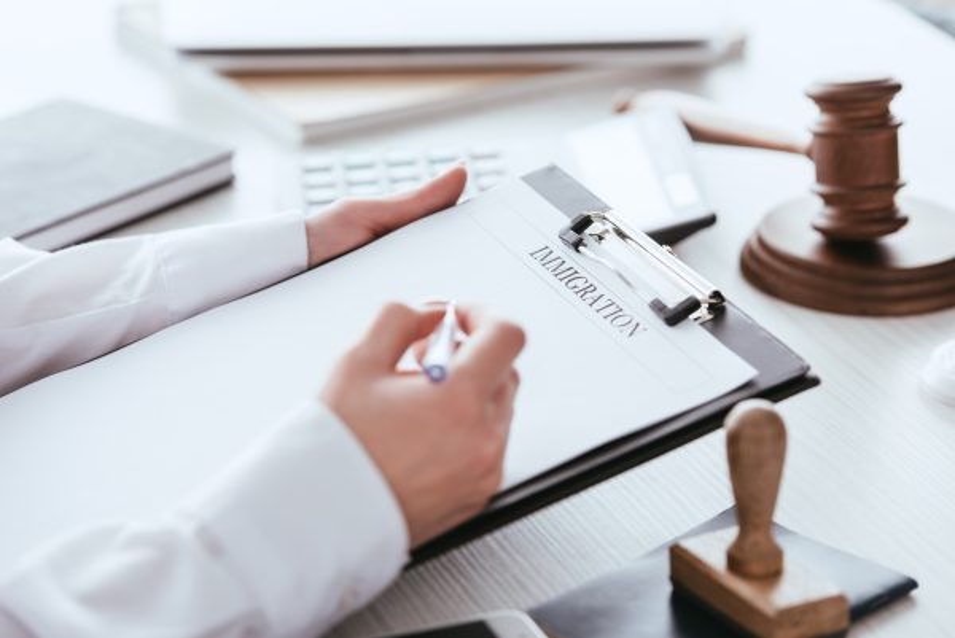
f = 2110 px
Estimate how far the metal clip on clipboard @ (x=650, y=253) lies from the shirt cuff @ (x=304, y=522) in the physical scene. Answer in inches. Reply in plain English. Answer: Straight-line distance, the shirt cuff @ (x=304, y=522) to the metal clip on clipboard @ (x=650, y=253): 12.0 in.
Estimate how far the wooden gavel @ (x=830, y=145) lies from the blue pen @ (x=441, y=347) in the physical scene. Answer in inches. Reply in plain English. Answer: Straight-line distance, the blue pen @ (x=441, y=347) to the wooden gavel @ (x=830, y=145): 15.5 in.
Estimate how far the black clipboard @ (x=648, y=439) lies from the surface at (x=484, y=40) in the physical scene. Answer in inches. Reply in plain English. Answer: Straight-line distance, the surface at (x=484, y=40) to the black clipboard @ (x=648, y=439): 29.3 in.
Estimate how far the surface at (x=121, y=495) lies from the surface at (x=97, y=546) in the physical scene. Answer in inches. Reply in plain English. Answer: Straight-line distance, the surface at (x=97, y=546) to the surface at (x=121, y=495): 2.3 in.
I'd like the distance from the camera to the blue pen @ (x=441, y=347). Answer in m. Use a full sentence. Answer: The distance between the lens and the blue pen @ (x=441, y=347) is 1.120 m.
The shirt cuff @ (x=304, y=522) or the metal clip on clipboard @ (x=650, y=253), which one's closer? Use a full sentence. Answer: Between the metal clip on clipboard @ (x=650, y=253) and the shirt cuff @ (x=304, y=522), the lens is nearest to the shirt cuff.
